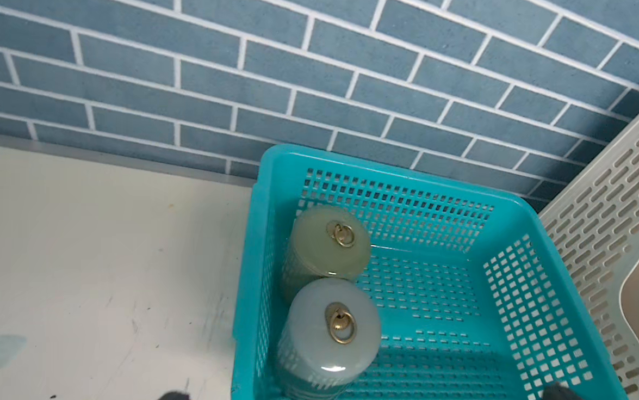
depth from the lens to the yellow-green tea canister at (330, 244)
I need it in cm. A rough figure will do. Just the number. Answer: 35
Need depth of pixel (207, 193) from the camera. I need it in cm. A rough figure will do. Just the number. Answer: 47
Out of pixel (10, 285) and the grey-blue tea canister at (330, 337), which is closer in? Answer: grey-blue tea canister at (330, 337)
